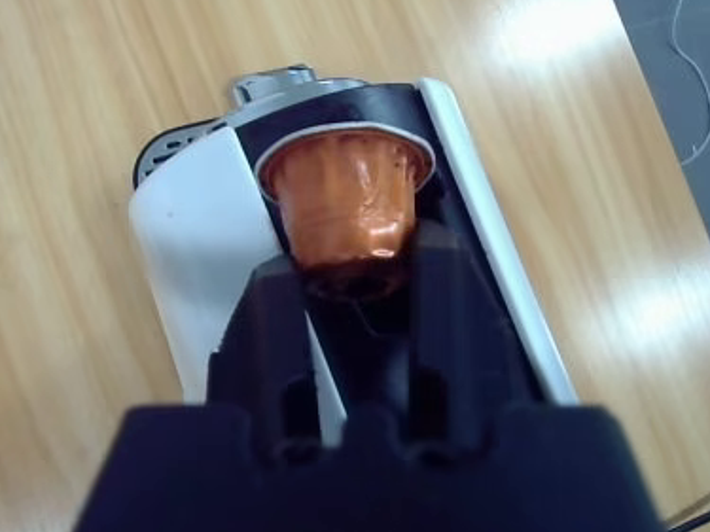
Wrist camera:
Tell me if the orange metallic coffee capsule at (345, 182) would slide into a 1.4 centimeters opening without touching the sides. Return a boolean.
false
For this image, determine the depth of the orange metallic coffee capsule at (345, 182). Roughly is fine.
Around 11 centimeters.
